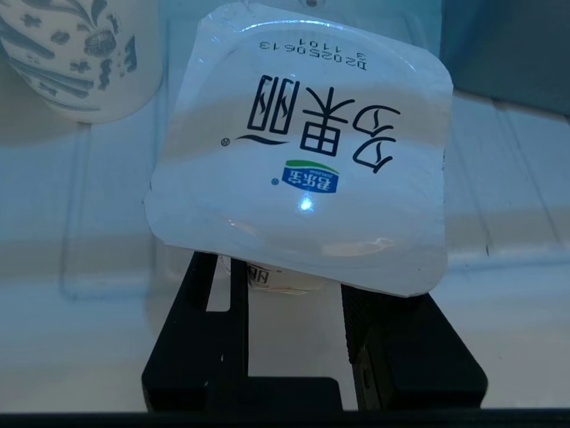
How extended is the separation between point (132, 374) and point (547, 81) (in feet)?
0.617

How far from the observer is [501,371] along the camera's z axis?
136 millimetres

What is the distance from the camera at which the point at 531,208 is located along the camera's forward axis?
0.160m

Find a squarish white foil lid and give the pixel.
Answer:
(300, 148)

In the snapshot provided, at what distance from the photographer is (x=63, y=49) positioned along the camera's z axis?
0.116 m

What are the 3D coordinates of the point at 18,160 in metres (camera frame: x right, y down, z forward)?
(-0.105, -0.021, 0.144)

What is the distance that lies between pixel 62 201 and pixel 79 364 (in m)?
0.060

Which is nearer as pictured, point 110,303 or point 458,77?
point 110,303

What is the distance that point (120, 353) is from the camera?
124 millimetres

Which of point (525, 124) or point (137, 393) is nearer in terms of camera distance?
point (137, 393)

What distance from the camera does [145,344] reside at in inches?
4.94

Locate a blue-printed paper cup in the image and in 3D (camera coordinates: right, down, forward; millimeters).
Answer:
(79, 59), at (-68, -51, 122)

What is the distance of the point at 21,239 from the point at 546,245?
7.78 inches

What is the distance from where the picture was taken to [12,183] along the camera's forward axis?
141mm

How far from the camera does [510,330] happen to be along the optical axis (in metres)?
0.141

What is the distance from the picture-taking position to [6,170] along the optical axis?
5.59 inches

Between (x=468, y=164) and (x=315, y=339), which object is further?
(x=468, y=164)

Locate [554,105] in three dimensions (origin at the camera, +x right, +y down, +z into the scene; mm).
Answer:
(112, -45, 169)

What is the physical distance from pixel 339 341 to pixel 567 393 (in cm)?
7.9

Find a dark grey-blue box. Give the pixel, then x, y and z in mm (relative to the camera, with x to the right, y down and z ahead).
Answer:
[541,53], at (94, -59, 148)
